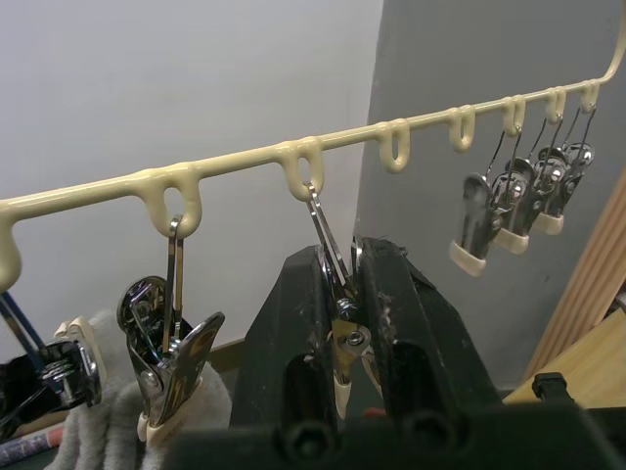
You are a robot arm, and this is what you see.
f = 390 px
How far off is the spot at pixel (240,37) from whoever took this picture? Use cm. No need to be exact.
72 centimetres
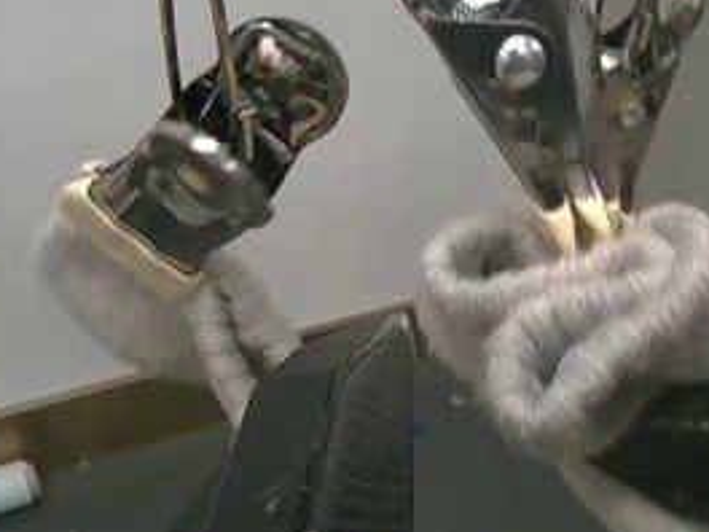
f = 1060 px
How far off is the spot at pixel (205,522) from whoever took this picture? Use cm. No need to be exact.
7 centimetres
